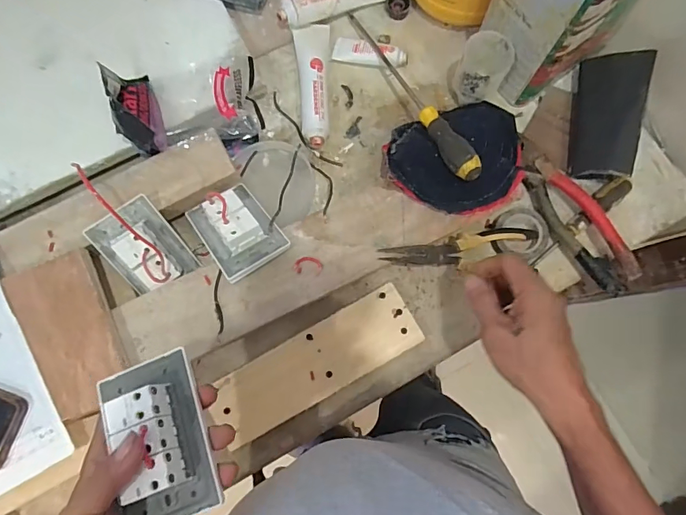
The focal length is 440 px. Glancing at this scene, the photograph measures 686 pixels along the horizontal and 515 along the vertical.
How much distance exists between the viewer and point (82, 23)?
1.937ft

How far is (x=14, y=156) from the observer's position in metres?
0.552

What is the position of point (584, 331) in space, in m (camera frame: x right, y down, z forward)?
(0.775, 0.238, 1.419)

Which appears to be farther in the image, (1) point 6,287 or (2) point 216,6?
(2) point 216,6

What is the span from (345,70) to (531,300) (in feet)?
1.314

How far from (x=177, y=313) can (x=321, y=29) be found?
419 mm

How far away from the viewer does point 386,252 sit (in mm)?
490

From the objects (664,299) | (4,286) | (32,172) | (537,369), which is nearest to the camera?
(537,369)

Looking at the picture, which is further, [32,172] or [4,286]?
[32,172]

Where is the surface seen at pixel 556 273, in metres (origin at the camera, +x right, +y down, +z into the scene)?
(0.263, 0.020, 0.545)

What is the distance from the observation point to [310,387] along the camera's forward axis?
1.673 feet

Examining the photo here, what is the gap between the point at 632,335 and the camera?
1378mm

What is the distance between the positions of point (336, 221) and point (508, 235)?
0.663ft

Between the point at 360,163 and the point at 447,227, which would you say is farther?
the point at 360,163

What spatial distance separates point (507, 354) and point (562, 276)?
223 mm

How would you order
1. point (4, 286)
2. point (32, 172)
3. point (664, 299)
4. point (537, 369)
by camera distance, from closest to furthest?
point (537, 369) → point (4, 286) → point (32, 172) → point (664, 299)

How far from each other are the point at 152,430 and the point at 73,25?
55.7cm

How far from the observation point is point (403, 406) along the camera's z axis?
71.6 cm

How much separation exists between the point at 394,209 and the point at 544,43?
0.781 ft

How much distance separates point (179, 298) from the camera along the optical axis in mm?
498

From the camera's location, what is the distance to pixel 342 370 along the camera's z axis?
50.7 centimetres

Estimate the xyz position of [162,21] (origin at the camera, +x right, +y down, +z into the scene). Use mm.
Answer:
(-239, -314, 587)

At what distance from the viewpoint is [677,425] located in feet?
4.474
